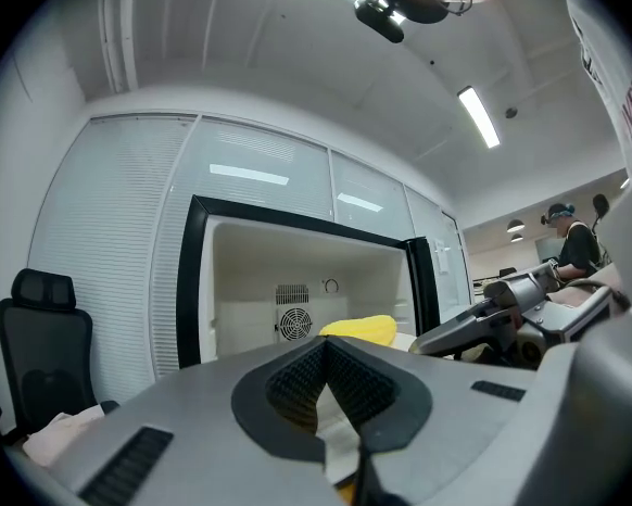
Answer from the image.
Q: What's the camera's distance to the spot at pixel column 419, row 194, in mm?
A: 1965 mm
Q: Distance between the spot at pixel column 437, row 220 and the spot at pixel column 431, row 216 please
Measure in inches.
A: 7.1 in
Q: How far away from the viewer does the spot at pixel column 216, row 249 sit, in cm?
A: 19.3 cm
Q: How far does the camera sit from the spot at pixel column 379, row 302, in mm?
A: 378 mm
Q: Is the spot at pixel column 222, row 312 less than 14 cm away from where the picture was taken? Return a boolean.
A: false
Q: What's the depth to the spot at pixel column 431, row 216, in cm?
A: 198.9 cm
